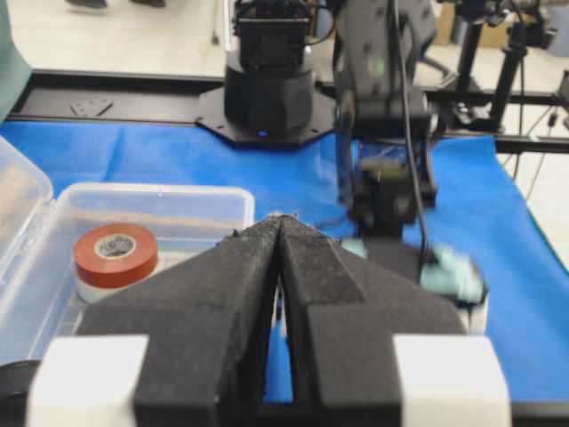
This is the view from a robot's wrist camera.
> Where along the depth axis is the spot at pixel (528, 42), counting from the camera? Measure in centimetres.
~75.3 centimetres
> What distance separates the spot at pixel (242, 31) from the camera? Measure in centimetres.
~62.3 centimetres
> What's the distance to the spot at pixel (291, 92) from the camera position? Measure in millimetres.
~669 millimetres
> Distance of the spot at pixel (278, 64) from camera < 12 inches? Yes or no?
no
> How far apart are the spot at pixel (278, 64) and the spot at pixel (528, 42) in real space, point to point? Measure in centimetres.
~35.3 centimetres
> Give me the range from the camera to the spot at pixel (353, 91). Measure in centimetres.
~45.5 centimetres
